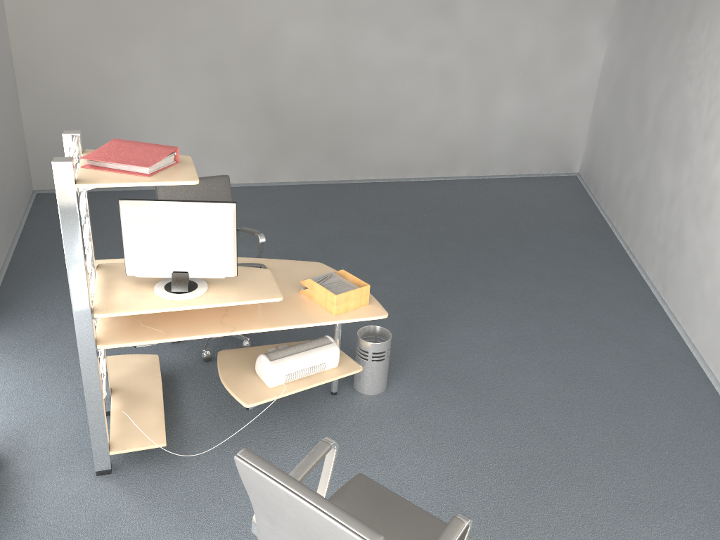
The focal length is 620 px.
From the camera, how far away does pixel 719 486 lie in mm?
3268

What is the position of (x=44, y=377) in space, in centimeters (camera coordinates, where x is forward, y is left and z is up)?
(373, 189, -64)

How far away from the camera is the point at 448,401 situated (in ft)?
12.4

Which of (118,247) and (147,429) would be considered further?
(118,247)

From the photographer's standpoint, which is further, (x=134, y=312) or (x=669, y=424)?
(x=669, y=424)

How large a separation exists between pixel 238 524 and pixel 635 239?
487cm

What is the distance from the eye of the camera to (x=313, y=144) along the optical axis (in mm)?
7455

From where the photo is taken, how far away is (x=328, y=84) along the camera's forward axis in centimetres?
721

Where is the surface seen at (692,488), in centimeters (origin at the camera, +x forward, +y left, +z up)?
(324, -173, -113)

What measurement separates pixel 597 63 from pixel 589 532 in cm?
695

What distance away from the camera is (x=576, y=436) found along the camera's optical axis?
3557mm

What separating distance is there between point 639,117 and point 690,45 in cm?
120

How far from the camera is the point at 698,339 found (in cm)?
451

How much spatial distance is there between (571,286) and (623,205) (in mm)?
1770

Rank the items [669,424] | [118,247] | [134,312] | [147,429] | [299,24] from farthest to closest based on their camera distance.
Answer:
[299,24] > [118,247] > [669,424] > [147,429] > [134,312]

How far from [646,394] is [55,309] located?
408 cm

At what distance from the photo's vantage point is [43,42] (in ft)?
20.1

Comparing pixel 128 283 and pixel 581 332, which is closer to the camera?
pixel 128 283

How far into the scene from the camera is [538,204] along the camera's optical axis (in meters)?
7.51

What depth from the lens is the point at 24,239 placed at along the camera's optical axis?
5.55 m

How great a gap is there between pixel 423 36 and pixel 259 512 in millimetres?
6561

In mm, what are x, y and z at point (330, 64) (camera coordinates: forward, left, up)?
(7127, 342, 2351)

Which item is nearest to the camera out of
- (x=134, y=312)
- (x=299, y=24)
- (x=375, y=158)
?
(x=134, y=312)
